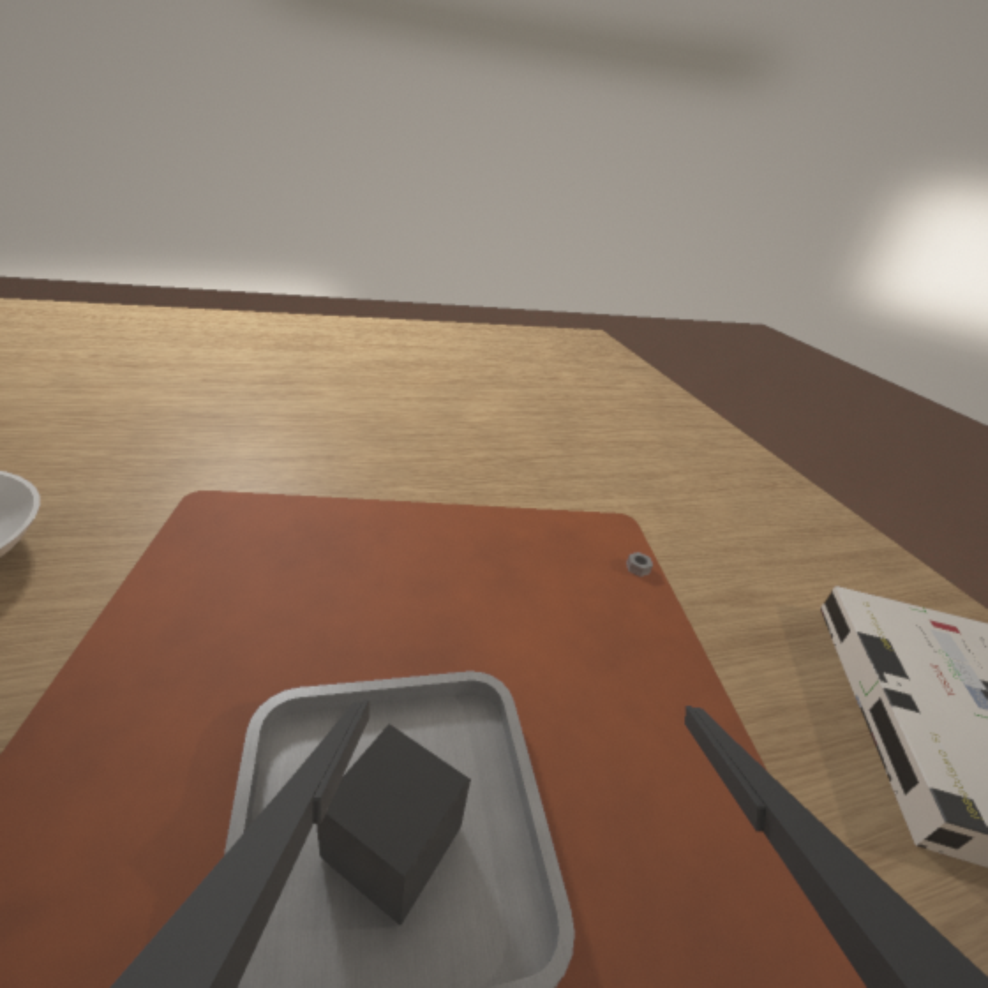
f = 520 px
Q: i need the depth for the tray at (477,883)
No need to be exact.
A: about 21 cm
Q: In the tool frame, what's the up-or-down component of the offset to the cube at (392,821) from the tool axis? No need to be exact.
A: down 6 cm
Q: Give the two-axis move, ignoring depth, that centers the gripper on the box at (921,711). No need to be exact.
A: right 22 cm, down 7 cm
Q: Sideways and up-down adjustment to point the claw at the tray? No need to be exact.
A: left 2 cm, down 10 cm
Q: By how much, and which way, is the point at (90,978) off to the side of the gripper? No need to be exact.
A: left 14 cm
